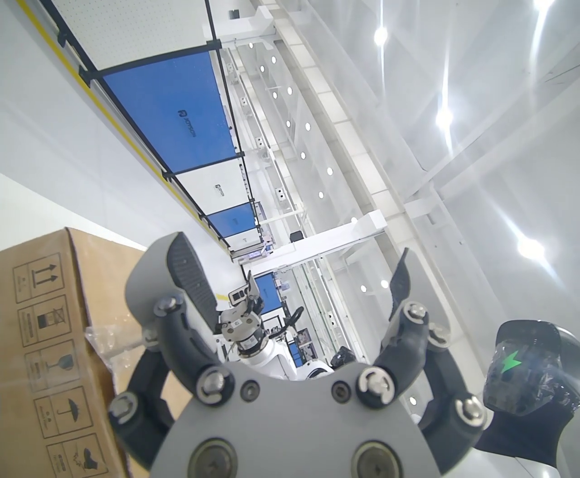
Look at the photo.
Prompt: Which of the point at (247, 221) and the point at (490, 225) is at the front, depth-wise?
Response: The point at (490, 225)

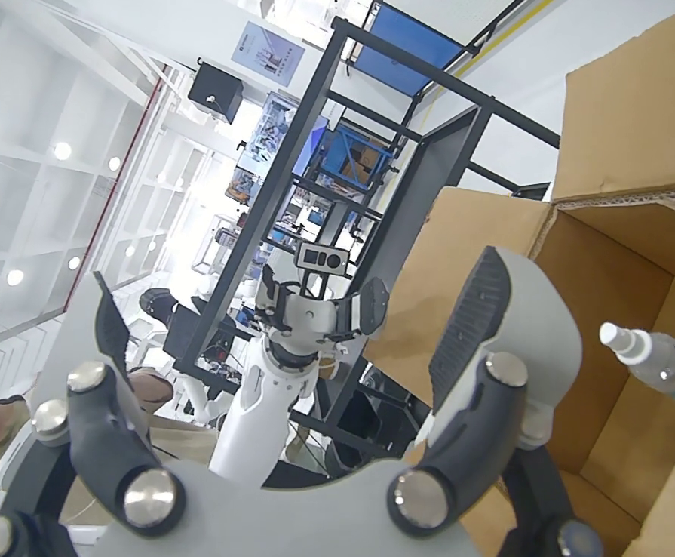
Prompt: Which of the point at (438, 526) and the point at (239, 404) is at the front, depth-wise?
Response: The point at (438, 526)

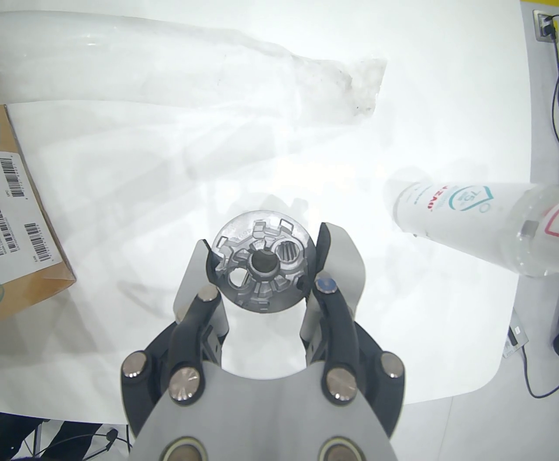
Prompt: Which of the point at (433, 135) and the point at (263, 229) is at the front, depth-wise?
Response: The point at (263, 229)

